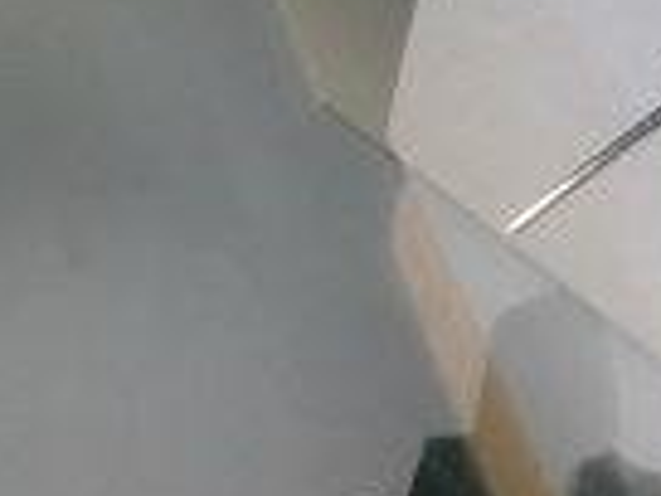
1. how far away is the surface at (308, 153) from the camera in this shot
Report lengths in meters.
0.447 meters
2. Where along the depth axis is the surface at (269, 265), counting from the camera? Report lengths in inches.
16.0 inches
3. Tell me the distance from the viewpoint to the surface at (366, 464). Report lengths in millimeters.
341 millimeters
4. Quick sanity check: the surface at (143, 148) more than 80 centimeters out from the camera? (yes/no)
No
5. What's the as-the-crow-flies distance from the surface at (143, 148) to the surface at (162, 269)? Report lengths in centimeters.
7.0 centimeters
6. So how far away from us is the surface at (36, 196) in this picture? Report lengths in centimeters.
44.8 centimeters
